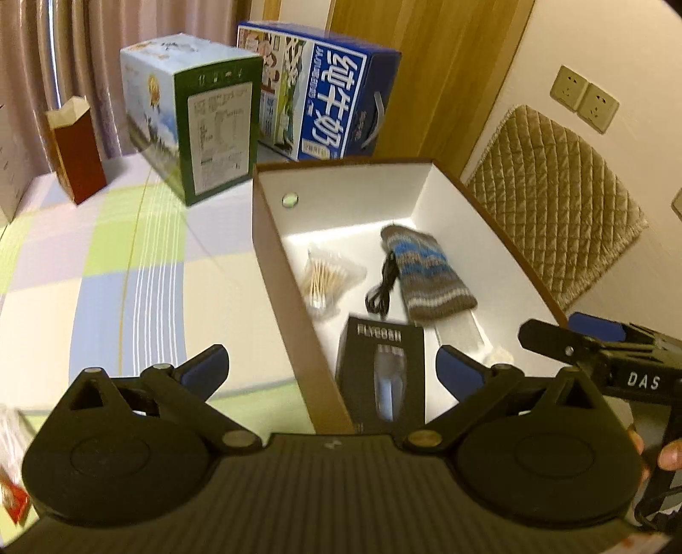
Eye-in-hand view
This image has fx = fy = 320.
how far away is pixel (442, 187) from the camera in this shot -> ~15.5 in.
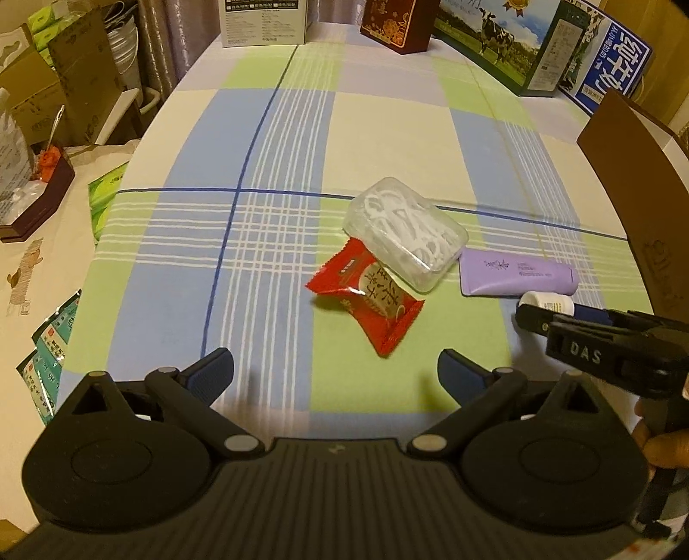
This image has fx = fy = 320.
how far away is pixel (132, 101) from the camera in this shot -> ~34.4 in.
